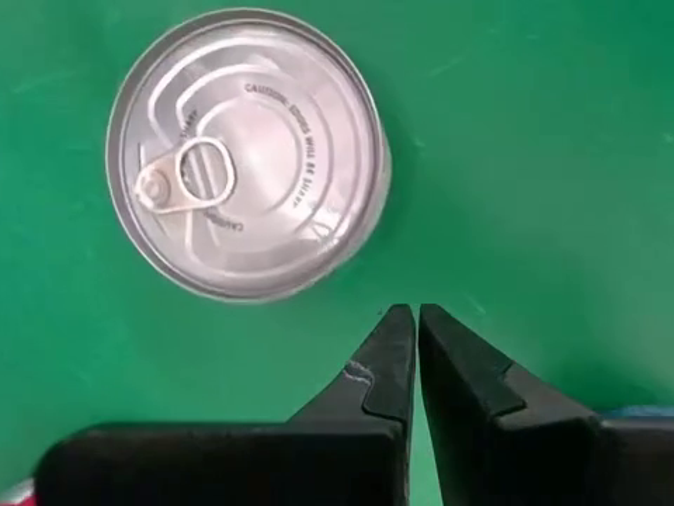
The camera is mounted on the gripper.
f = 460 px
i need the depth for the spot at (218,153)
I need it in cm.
Roughly 13.8 cm from the viewpoint.
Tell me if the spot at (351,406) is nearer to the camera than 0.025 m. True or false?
False
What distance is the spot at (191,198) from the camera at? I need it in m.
Roughly 0.141 m from the viewpoint.
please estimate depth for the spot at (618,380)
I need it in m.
Somewhere near 0.147 m.
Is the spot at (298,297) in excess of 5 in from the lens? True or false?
True
